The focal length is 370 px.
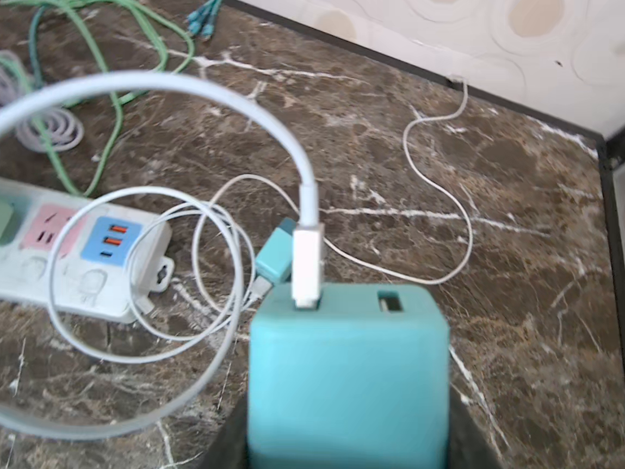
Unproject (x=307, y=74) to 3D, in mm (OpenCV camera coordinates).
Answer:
(-4, -180, 425)

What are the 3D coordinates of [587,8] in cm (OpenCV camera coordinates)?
(30.4, -23.3, 35.5)

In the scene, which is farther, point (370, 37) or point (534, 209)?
point (370, 37)

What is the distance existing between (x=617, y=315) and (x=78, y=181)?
21.17 inches

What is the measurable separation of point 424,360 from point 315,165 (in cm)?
32.5

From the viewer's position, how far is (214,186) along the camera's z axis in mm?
358

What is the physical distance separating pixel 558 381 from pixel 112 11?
59.1cm

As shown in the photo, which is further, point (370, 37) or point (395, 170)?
point (370, 37)

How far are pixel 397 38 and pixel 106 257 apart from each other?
410mm

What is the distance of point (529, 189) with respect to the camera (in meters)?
0.402

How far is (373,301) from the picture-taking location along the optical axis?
7.8cm

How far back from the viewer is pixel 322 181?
14.71 inches

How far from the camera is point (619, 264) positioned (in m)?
0.411

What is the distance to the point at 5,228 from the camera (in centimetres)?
29.1

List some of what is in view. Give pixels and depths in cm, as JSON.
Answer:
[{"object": "teal plug", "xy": [348, 374], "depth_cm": 6.9}]

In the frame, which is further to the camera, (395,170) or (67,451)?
(395,170)

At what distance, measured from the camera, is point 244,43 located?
43.0 centimetres

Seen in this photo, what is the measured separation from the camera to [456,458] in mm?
75
